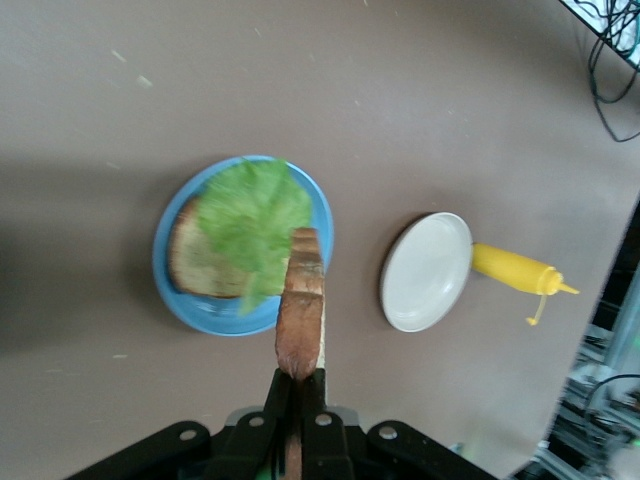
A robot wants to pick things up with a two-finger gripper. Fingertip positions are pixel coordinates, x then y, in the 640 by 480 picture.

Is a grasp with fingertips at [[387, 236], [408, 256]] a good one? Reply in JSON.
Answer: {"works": true}

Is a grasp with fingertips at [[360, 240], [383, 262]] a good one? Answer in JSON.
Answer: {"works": false, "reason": "finger_hits_object"}

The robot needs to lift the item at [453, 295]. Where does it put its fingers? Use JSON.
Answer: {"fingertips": [[440, 233], [452, 208]]}

